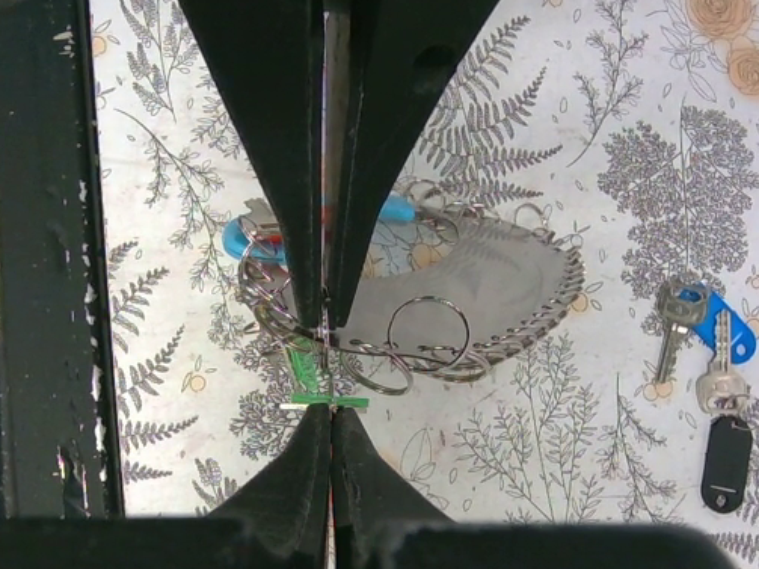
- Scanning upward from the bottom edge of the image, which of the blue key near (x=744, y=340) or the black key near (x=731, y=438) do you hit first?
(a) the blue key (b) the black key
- b
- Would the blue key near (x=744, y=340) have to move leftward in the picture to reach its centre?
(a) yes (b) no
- a
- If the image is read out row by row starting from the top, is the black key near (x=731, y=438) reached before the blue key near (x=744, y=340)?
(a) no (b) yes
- a
